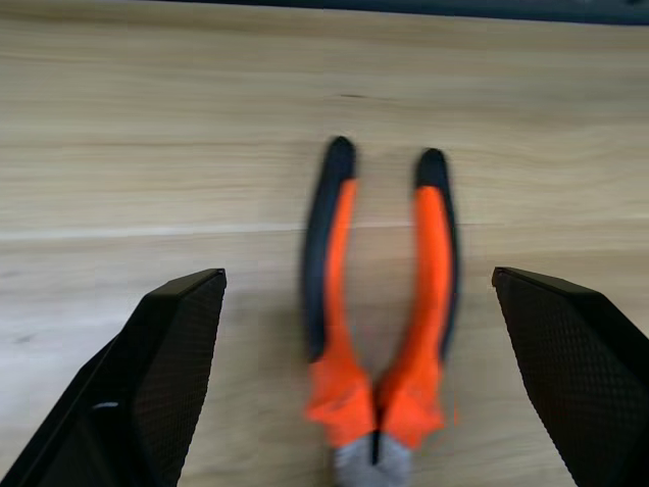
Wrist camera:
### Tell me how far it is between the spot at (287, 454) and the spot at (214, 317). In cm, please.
Looks like 7.1 centimetres.

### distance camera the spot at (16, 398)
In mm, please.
128 millimetres.

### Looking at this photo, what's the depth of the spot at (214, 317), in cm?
Roughly 9.4 centimetres.

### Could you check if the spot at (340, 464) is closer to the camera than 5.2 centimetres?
nope

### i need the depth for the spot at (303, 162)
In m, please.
0.171 metres.

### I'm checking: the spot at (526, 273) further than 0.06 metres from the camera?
yep

